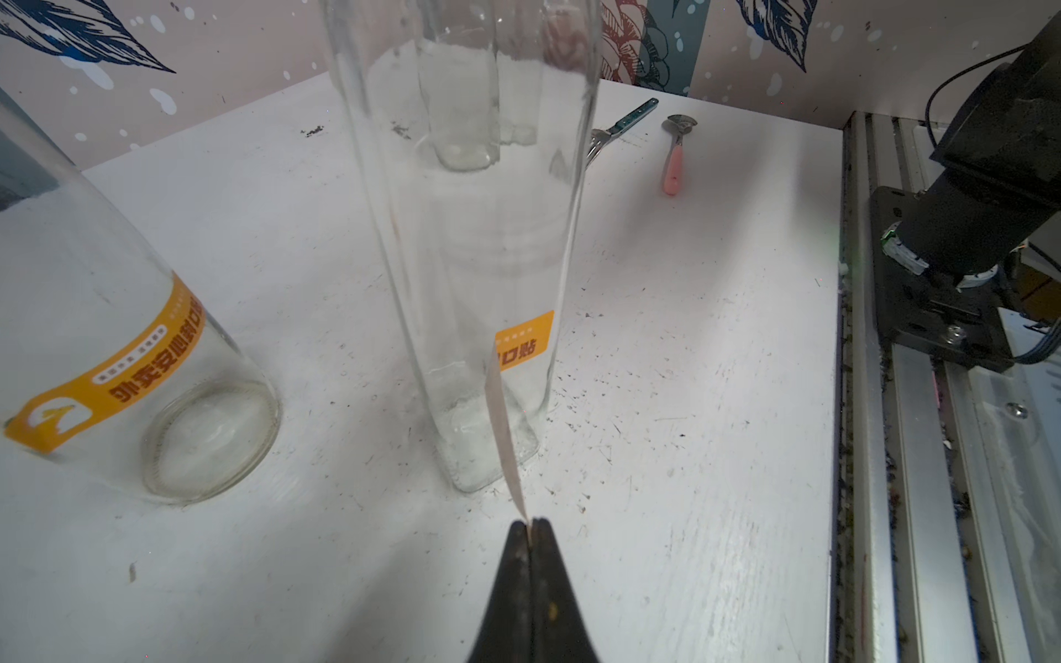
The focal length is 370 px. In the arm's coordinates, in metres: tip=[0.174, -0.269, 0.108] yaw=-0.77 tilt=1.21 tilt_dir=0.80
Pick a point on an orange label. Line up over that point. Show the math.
Orange label: at (97, 394)
Going straight down, the gripper lands at: (528, 601)
Error right in the picture: about -0.150 m
Error up in the picture: about 0.043 m
Picture right, in the arm's axes = (cos(yaw), sin(yaw)) = (cos(-0.77), sin(-0.77)) = (0.718, -0.696)
Picture up, in the arm's axes = (-sin(yaw), cos(yaw)) = (0.696, 0.718)
Move = error right * picture right + error up * picture up = -0.150 * (0.718, -0.696) + 0.043 * (0.696, 0.718) = (-0.078, 0.135) m
New position = tip + move = (0.174, -0.269) + (-0.078, 0.135) = (0.096, -0.134) m
Length of the move = sqrt((-0.078)^2 + 0.135^2) = 0.156 m
Lined up to begin with (within 0.02 m)? 0.156 >= 0.02, so no
